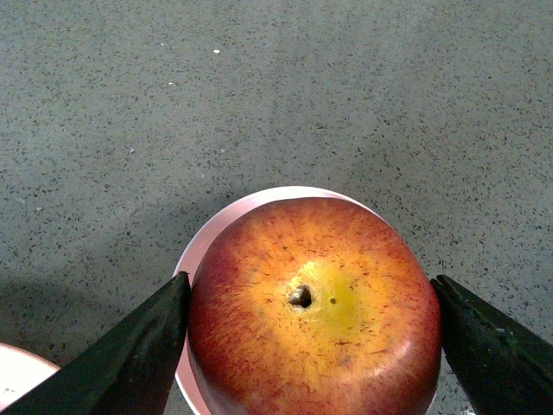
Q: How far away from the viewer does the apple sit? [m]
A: 0.079 m
